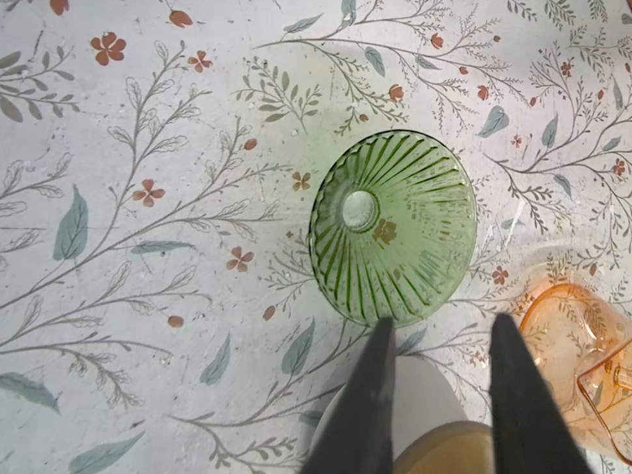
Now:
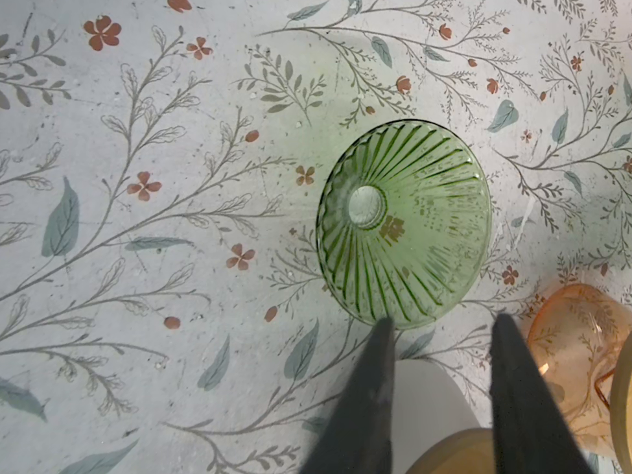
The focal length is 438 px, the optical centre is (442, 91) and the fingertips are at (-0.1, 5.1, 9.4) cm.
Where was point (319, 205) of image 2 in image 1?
[312, 211]
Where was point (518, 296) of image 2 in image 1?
[508, 295]
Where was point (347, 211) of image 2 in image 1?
[341, 214]
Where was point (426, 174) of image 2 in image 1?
[417, 179]
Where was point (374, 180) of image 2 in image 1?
[367, 185]
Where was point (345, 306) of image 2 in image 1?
[336, 306]
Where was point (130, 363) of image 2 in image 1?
[137, 359]
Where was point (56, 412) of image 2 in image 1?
[68, 405]
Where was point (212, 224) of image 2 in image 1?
[213, 228]
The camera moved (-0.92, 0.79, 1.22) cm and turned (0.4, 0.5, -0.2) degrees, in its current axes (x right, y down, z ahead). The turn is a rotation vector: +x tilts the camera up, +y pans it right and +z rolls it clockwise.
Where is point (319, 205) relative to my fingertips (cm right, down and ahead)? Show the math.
In image 1: (312, 211)
Lens distortion: small
With the camera's turn undone = (312, 211) rotated by (-0.4, -0.5, 0.2) degrees = (307, 214)
Parallax in x = 307 - 319 = -12 px
Pixels from centre = 307 - 442 = -135 px
Depth = (focal length * move right - pixels from centre * move ahead) / parallax = (438 * (-0.92) - (-135) * 1.22) / (-12) = (-402.96 - (-164.7)) / (-12) = -238.26 / (-12) = 19.9 cm
Right of the camera: about -5.6 cm
Down from the camera: about 4.8 cm
From the fingertips = (right, down, depth) - fingertips = (-5.6, 4.8, 19.9) - (-0.1, 5.1, 9.4) = (-5.5, -0.3, 10.5) cm
Between the fingers? no
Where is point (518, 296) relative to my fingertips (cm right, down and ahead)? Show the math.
In image 1: (508, 295)
Lens distortion: small
With the camera's turn undone = (508, 295) rotated by (-0.4, -0.5, 0.2) degrees = (504, 299)
Parallax in x = 504 - 518 = -14 px
Pixels from centre = 504 - 442 = 62 px
Depth = (focal length * move right - pixels from centre * move ahead) / parallax = (438 * (-0.92) - 62 * 1.22) / (-14) = (-402.96 - 75.64) / (-14) = -478.6 / (-14) = 34.2 cm
Right of the camera: about 6.0 cm
Down from the camera: about 15.0 cm
From the fingertips = (right, down, depth) - fingertips = (6.0, 15.0, 34.2) - (-0.1, 5.1, 9.4) = (6.1, 9.9, 24.8) cm
Between the fingers? no
